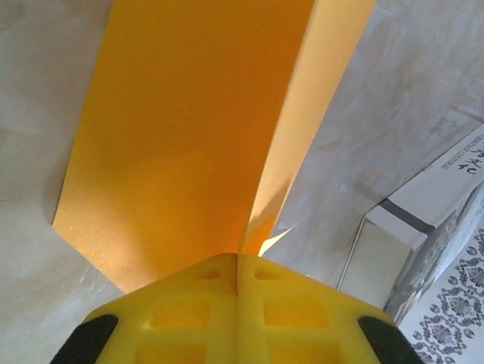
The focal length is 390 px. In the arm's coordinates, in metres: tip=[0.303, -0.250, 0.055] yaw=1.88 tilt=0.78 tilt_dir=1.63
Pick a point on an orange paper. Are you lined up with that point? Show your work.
Orange paper: at (201, 69)
Spot straight below the gripper: (152, 196)
Offset right in the picture ≈ 0.020 m
Offset up in the picture ≈ 0.034 m
Picture right, in the arm's axes = (cos(yaw), sin(yaw)) = (cos(1.88), sin(1.88)) = (-0.304, 0.953)
Picture up, in the arm's axes = (-sin(yaw), cos(yaw)) = (-0.953, -0.304)
Move = offset right · picture right + offset up · picture up = 0.020 · (-0.304, 0.953) + 0.034 · (-0.953, -0.304) = (-0.038, 0.009) m
Target = tip + move = (0.303, -0.250) + (-0.038, 0.009) = (0.265, -0.241) m
Distance to move = √((-0.038)² + 0.009²) = 0.039 m
Lined up (within 0.02 m)? 0.039 ≥ 0.02, so no
